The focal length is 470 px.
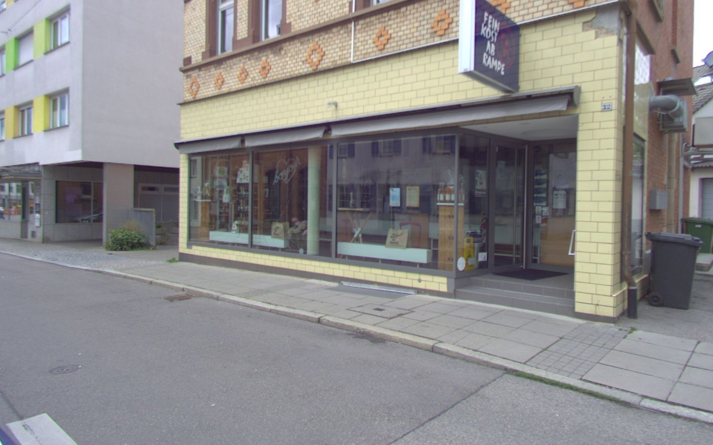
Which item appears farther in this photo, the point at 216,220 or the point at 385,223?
the point at 216,220

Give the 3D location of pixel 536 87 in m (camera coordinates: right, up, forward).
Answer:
(2.45, 1.78, 6.23)

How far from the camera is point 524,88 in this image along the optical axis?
635 cm

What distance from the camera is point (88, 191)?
21.2 m

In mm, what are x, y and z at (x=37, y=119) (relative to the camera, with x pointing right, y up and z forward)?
(-13162, 4143, 19370)

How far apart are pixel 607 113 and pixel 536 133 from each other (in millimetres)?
2040

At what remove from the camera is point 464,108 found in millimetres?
6713

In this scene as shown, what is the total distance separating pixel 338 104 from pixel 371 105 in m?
0.82

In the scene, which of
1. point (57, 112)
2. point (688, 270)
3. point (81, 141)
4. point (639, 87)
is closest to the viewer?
point (639, 87)

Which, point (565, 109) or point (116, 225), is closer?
point (565, 109)

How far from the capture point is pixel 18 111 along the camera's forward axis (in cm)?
2130

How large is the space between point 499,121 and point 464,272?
7.40 ft

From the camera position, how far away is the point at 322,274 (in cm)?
900

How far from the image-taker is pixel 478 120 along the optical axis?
6757 mm

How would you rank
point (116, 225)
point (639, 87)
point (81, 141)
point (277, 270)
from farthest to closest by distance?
point (116, 225) → point (81, 141) → point (277, 270) → point (639, 87)

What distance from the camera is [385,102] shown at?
25.8 ft

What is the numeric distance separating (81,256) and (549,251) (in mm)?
13579

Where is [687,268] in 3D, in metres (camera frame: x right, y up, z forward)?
(4.65, -0.62, 6.48)

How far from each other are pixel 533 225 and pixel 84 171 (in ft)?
63.7

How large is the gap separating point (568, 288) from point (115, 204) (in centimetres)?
1610

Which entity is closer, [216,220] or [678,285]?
[678,285]

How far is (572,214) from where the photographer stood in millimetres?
8255

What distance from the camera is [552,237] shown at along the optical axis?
849cm
